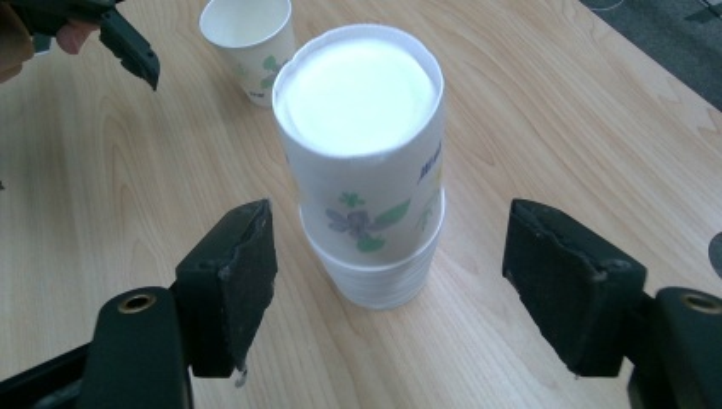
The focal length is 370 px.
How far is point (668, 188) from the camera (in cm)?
27.7
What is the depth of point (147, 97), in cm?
36.7
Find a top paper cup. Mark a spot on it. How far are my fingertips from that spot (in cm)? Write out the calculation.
Where the fingertips would meet: pixel (389, 226), depth ≈ 11.2 cm
Top paper cup: pixel (361, 145), depth ≈ 11.1 cm
Forward = object depth - fingertip depth = 11.1 - 11.2 = -0.1 cm
Right of the fingertips ≈ -0.8 cm
Down from the fingertips ≈ -2.4 cm
Straight-line distance = sqrt(forward^2 + right^2 + down^2) = sqrt((-0.1)^2 + (-0.8)^2 + (-2.4)^2) = 2.5 cm
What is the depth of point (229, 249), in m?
0.071
